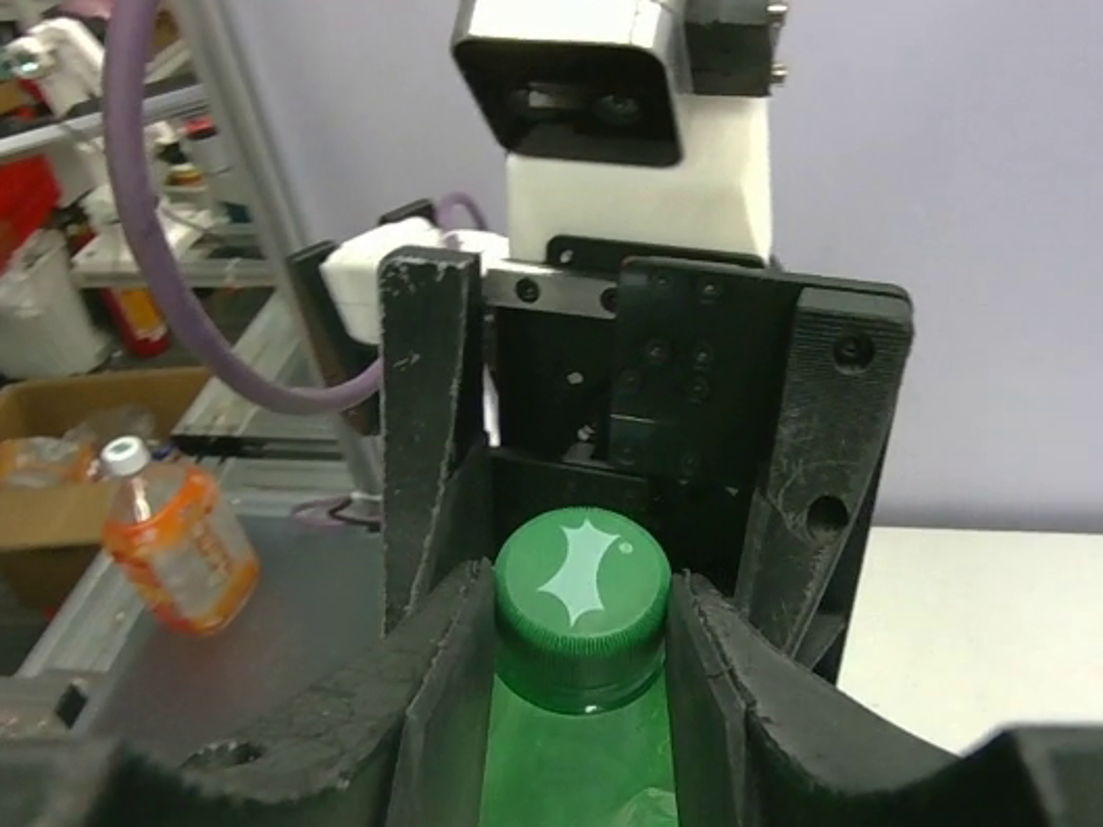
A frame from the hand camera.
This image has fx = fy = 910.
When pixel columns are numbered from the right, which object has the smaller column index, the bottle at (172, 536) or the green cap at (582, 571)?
the green cap
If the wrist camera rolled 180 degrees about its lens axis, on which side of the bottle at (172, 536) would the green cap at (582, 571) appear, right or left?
left
